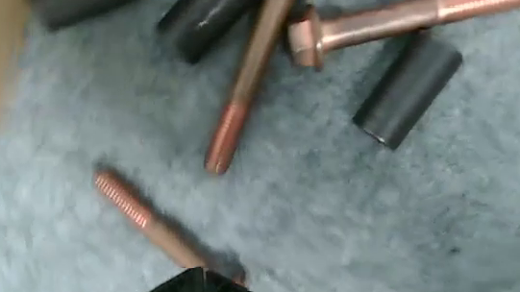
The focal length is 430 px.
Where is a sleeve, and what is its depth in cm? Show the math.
Pixel: (408, 89)
Edges: (386, 72), (430, 105)
Size in the image = sqrt((430 - 386)^2 + (105 - 72)^2) = 55 px
Real size: about 1.7 cm
Depth = focal length * real size / size in the image = 430 * 1.7 / 55 = 13.3 cm
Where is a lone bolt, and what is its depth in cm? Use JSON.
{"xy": [148, 227], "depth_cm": 16.8}
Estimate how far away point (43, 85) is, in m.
0.167
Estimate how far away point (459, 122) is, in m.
0.152
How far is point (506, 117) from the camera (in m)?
0.150
